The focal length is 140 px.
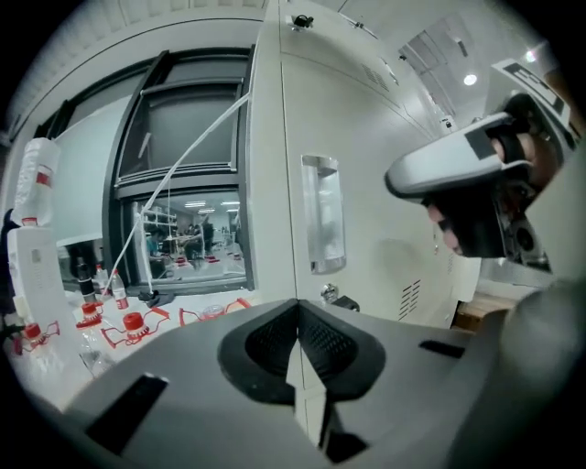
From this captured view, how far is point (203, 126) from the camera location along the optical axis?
72.3cm

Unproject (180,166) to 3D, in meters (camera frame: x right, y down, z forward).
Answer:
(-0.654, -0.384, 0.613)

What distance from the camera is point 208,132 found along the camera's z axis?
42.6 centimetres

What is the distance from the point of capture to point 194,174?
2.127 feet

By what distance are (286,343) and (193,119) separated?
130.0 cm

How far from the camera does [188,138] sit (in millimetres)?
702

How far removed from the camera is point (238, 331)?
0.199 ft

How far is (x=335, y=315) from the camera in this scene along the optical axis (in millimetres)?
80

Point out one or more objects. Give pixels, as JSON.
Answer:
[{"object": "white metal locker door", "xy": [366, 211]}]

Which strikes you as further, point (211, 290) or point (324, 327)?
point (211, 290)

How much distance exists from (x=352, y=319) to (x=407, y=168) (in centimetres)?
9.7

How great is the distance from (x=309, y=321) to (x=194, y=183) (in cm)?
87.8

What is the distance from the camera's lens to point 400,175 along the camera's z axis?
67 mm

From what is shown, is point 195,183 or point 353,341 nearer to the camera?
point 353,341

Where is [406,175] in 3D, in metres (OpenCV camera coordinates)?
(0.065, -0.034, 0.064)

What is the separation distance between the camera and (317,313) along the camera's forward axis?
8.5 centimetres

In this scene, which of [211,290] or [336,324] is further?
[211,290]

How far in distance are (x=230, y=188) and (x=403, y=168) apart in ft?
2.811
